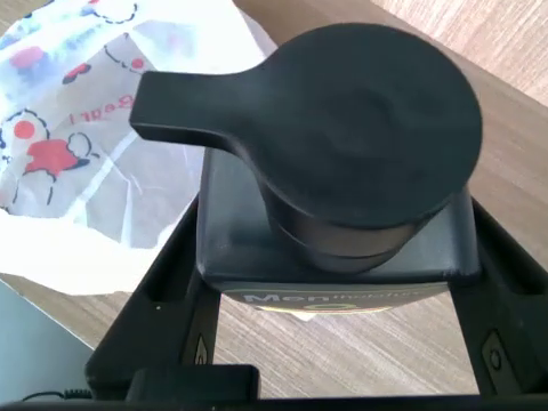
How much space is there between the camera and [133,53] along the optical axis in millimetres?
395

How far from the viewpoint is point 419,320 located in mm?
342

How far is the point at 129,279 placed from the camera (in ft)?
0.935

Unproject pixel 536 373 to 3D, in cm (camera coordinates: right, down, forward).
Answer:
(4.7, 3.0, 6.4)

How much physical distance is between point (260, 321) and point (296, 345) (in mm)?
38

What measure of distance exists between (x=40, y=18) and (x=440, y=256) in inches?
14.86

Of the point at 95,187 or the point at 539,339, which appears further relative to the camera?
the point at 95,187

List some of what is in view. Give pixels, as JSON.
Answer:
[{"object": "dark bottle", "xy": [344, 126]}]

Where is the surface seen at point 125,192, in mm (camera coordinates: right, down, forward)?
(-141, -13, 362)

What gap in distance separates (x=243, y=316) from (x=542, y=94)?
1.342ft

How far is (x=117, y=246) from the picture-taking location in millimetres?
317

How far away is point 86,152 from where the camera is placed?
1.221 ft

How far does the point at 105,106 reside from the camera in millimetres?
385

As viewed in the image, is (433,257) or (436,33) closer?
(433,257)

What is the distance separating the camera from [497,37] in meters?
0.384

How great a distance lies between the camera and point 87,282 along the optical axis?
277mm

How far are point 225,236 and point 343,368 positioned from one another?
291mm

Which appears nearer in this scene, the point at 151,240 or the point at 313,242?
the point at 313,242
